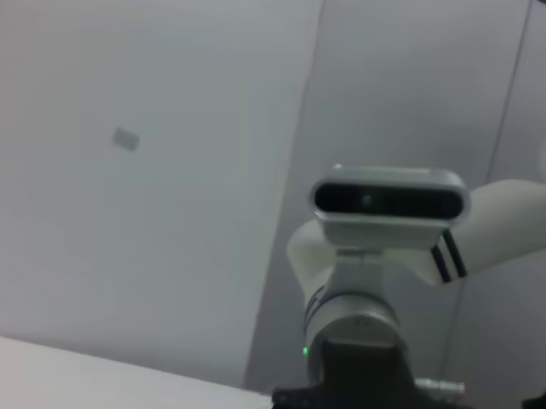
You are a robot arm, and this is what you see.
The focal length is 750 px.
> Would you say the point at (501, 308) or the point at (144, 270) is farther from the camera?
The point at (501, 308) sits farther back.
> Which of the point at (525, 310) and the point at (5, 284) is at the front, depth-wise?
The point at (5, 284) is in front.
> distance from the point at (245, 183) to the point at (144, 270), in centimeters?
Approximately 15.8 cm.
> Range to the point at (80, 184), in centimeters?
Depth: 84.5 cm.
